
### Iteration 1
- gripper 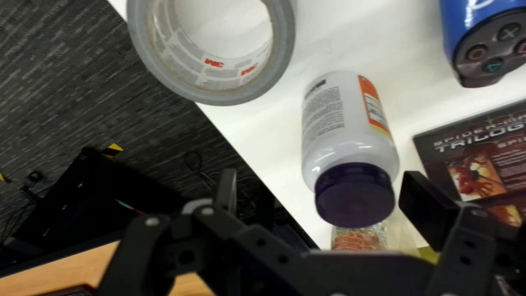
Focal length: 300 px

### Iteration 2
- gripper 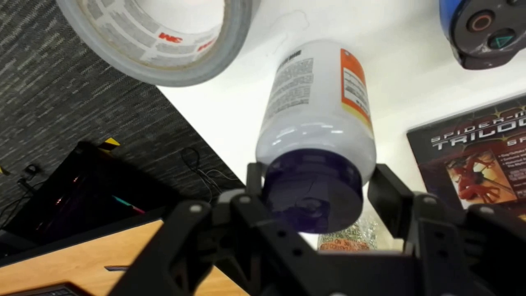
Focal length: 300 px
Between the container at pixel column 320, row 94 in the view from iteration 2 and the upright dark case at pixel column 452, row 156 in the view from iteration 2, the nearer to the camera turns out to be the container.
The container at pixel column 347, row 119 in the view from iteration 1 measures 57 millimetres across.
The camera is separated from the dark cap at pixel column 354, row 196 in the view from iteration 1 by 174 millimetres.
